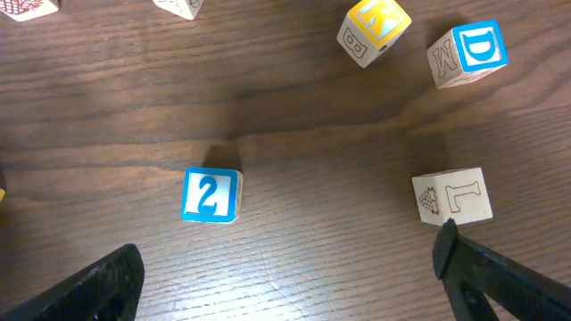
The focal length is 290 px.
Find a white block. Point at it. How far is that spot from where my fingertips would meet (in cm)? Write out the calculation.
Where the fingertips would meet: pixel (282, 265), depth ≈ 9.5 cm
White block: pixel (451, 192), depth ≈ 16.9 cm
Forward = object depth - fingertip depth = 16.9 - 9.5 = 7.4 cm
Right of the fingertips ≈ 9.9 cm
Down from the fingertips ≈ -1.6 cm
Total distance = √(forward² + right² + down²) = √(7.4² + 9.9² + (-1.6)²) = 12.5 cm
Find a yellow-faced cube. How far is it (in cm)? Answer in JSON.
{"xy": [377, 20], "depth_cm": 17.8}
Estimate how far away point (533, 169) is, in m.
0.205
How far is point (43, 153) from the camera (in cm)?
19.0
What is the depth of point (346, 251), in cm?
19.3
